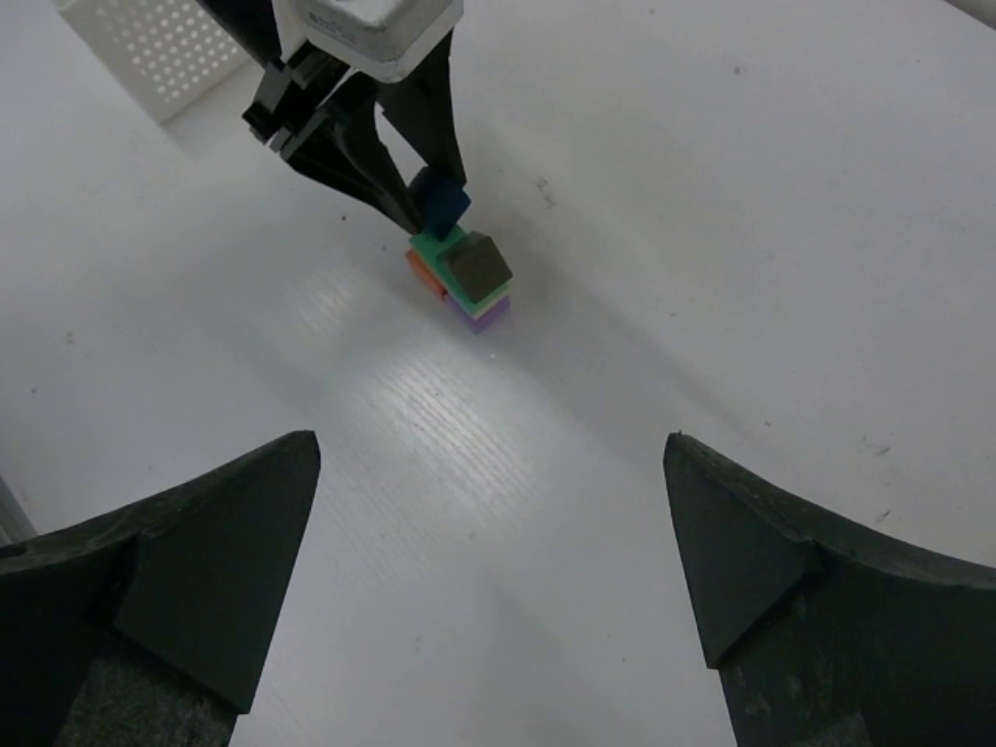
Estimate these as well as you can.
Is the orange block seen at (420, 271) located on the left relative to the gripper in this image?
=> yes
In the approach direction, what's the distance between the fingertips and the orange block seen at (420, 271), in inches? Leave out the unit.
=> 8.3
